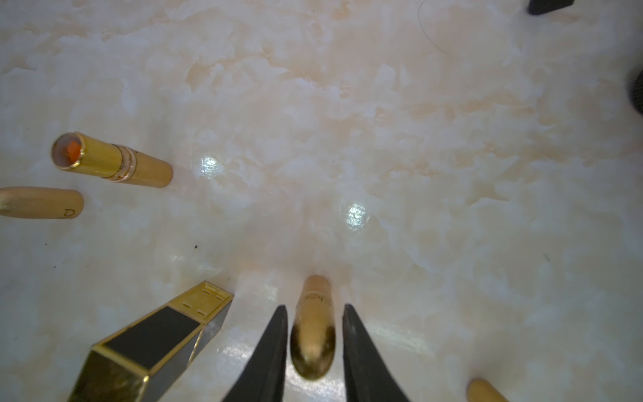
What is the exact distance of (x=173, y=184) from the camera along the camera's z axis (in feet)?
0.509

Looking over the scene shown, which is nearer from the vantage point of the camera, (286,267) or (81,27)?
(286,267)

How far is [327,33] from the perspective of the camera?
0.162 m

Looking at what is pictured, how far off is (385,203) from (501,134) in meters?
0.090

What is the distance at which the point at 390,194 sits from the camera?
15.0 centimetres

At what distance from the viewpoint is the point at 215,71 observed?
162 millimetres

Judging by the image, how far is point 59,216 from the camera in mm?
146

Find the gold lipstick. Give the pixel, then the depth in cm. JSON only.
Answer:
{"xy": [311, 334], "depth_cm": 7.8}

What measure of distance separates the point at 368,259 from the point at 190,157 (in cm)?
13.7

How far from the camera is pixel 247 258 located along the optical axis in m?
0.149

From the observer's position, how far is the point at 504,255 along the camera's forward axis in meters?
0.144

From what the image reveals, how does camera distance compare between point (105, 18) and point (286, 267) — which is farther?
point (105, 18)

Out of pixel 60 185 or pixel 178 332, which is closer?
pixel 178 332

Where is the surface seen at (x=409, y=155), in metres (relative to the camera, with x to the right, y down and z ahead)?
(0.064, -0.023, 0.152)

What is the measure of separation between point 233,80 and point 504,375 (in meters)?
0.250

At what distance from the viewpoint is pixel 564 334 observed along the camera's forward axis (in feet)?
0.454

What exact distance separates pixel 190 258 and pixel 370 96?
6.28 inches

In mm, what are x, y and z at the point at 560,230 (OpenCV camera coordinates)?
(158, 23, 144)
